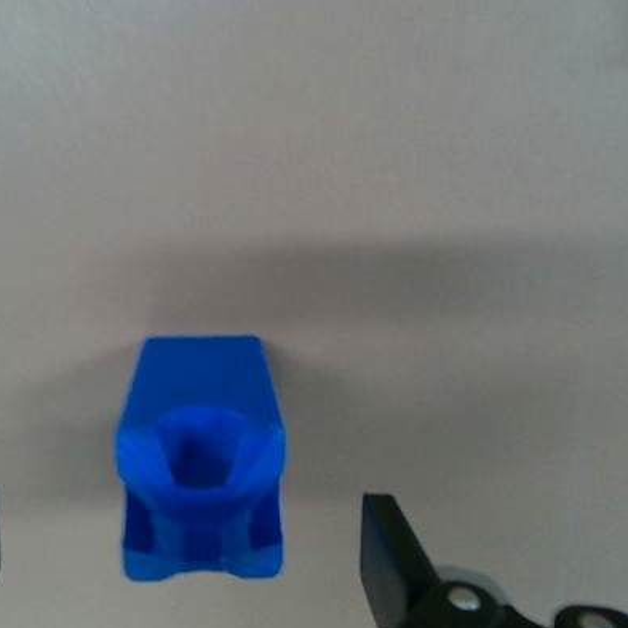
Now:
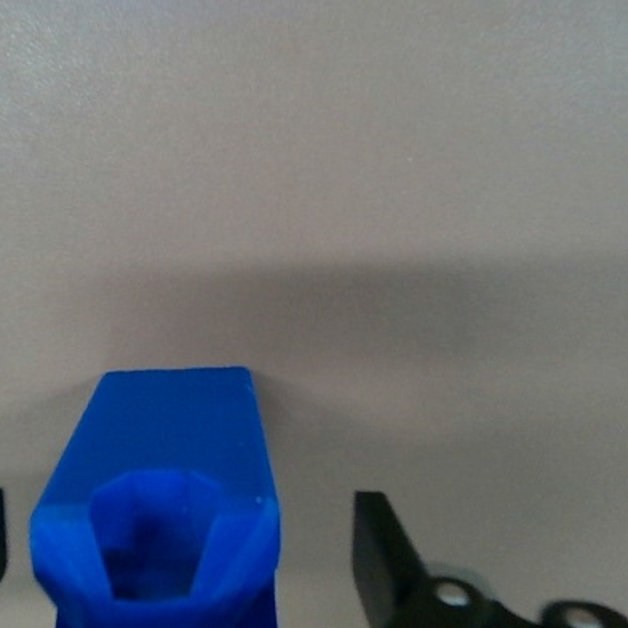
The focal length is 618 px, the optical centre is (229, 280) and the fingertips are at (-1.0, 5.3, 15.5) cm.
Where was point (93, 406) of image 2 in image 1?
[142, 363]
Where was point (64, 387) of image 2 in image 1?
[113, 349]
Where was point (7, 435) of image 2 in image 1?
[67, 386]
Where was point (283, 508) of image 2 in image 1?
[288, 437]
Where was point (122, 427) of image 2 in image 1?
[168, 378]
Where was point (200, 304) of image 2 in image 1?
[222, 283]
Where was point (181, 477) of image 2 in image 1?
[216, 413]
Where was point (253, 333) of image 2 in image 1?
[264, 304]
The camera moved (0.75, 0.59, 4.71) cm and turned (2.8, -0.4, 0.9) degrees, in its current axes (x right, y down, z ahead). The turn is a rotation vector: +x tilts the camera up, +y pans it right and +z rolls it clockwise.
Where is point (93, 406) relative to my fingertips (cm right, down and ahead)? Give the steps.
In image 1: (142, 363)
Lens distortion: small
Without the rotation = (142, 363) rotated by (-2.8, 0.4, -0.9) degrees = (147, 395)
Parallax in x = 147 - 93 = 54 px
Pixels from centre = 147 - 229 = -82 px
Depth = (focal length * move right - pixels from centre * move ahead) / parallax = (618 * 0.75 - (-82) * 4.71) / 54 = (463.5 - (-386.22)) / 54 = 849.72 / 54 = 15.7 cm
Right of the camera = (x - centre x) * depth / focal length = (93 - 229) * 15.7 / 618 = -3.5 cm
Down from the camera = (y - centre y) * depth / focal length = (406 - 280) * 15.7 / 618 = 3.2 cm
From the fingertips = (right, down, depth) - fingertips = (-3.5, 3.2, 15.7) - (-1.0, 5.3, 15.5) = (-2.5, -2.1, 0.2) cm
If I closed now, would that point be between the fingertips? no
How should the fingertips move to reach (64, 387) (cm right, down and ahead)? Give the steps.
In image 1: (113, 349)
Lens distortion: small
Without the rotation = (113, 349) rotated by (-2.8, 0.4, -0.9) degrees = (118, 381)
Parallax in x = 118 - 64 = 54 px
Pixels from centre = 118 - 229 = -111 px
Depth = (focal length * move right - pixels from centre * move ahead) / parallax = (618 * 0.75 - (-111) * 4.71) / 54 = (463.5 - (-522.81)) / 54 = 986.31 / 54 = 18.3 cm
Right of the camera = (x - centre x) * depth / focal length = (64 - 229) * 18.3 / 618 = -4.9 cm
Down from the camera = (y - centre y) * depth / focal length = (387 - 280) * 18.3 / 618 = 3.2 cm
From the fingertips = (right, down, depth) - fingertips = (-4.9, 3.2, 18.3) - (-1.0, 5.3, 15.5) = (-3.9, -2.1, 2.8) cm
If I closed now, would that point be between the fingertips? no
